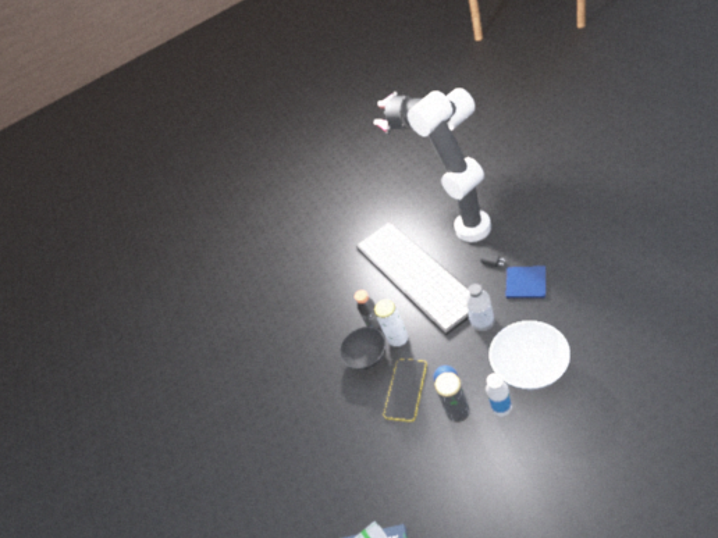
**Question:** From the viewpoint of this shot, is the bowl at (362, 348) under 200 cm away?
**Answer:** yes

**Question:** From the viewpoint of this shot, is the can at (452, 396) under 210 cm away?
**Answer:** yes

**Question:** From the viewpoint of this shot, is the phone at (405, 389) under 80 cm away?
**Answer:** no

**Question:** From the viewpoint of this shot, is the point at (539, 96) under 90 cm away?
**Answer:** no

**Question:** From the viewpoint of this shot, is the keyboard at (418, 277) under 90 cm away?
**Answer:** no

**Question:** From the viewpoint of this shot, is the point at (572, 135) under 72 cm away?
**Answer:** no

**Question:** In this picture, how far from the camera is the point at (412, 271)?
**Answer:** 151 cm

